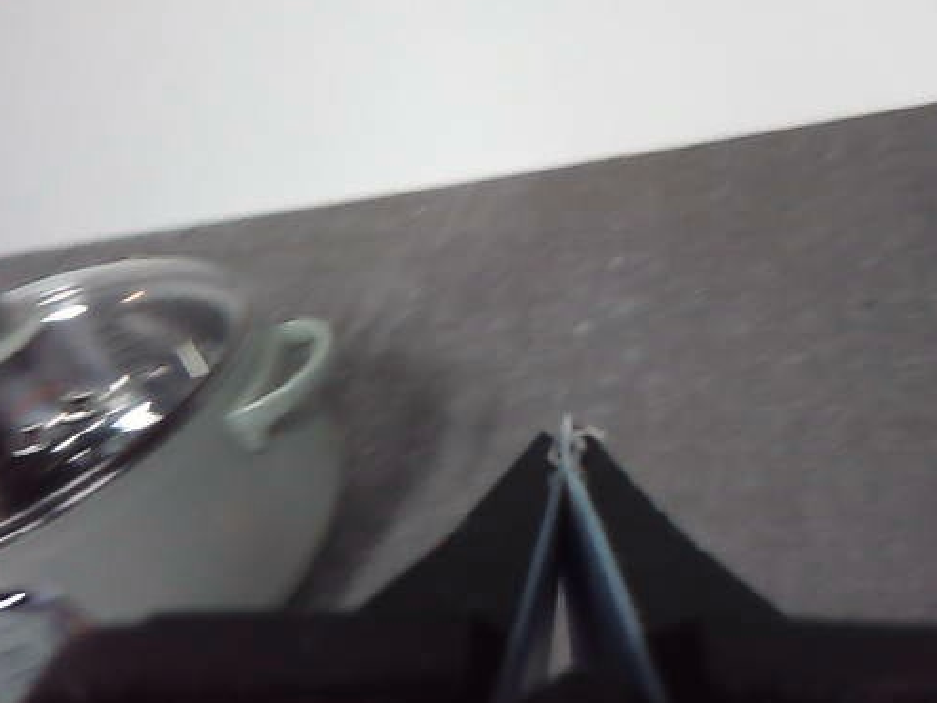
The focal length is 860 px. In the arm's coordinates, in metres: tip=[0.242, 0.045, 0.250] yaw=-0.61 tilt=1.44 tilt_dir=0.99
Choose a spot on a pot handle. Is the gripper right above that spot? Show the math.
Pot handle: pixel (277, 380)
Spot straight below the gripper: below the image
Gap right in the image ≈ -0.169 m
Gap up in the image ≈ 0.233 m
Image right, in the arm's axes = (cos(yaw), sin(yaw)) = (cos(-0.61), sin(-0.61)) = (0.820, -0.573)
Image up, in the arm's axes = (-sin(yaw), cos(yaw)) = (0.573, 0.820)
Move = gap right × image right + gap up × image up = -0.169 × (0.820, -0.573) + 0.233 × (0.573, 0.820) = (-0.005, 0.288) m
New position = tip + move = (0.242, 0.045) + (-0.005, 0.288) = (0.237, 0.333) m
Distance to move = √((-0.005)² + 0.288²) = 0.288 m
Lined up (within 0.02 m)? 0.288 ≥ 0.02, so no
